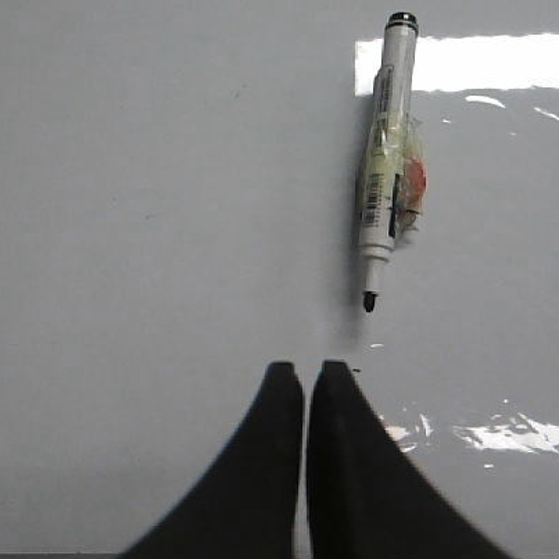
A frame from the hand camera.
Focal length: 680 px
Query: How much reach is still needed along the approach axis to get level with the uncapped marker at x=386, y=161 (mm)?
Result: 178
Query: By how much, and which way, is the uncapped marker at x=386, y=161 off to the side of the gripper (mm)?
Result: right 36
